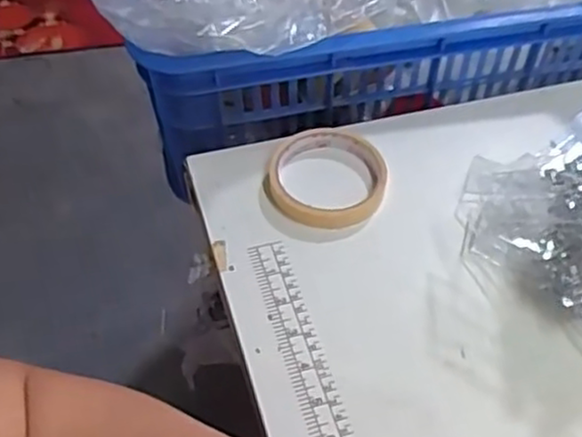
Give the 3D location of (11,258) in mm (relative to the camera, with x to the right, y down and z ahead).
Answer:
(-567, 82, 1490)

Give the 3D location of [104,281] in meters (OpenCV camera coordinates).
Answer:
(-0.377, 0.129, 1.472)

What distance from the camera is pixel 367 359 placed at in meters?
0.455

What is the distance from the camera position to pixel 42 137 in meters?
1.627

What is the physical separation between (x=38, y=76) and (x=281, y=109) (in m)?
1.284

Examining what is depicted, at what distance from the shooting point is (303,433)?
16.81 inches

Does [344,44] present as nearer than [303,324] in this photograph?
No

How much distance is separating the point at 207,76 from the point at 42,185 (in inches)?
42.79

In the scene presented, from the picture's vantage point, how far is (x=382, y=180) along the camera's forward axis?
1.759 feet

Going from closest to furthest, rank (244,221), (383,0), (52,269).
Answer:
(244,221) → (383,0) → (52,269)

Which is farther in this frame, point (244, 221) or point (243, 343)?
point (244, 221)

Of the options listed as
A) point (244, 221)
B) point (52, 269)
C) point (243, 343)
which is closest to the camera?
point (243, 343)

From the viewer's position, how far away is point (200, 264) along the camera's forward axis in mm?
1393

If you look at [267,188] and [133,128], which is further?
[133,128]

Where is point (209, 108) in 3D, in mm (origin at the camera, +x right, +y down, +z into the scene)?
(-68, -92, 606)

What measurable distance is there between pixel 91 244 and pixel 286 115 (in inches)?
38.44

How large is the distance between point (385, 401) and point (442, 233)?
0.142 metres

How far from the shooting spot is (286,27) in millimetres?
515

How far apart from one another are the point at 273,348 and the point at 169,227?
1.080 meters

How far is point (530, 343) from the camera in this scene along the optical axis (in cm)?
46.3

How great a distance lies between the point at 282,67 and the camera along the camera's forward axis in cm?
56.5

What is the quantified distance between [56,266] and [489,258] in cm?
116.9

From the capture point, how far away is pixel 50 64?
1766 millimetres
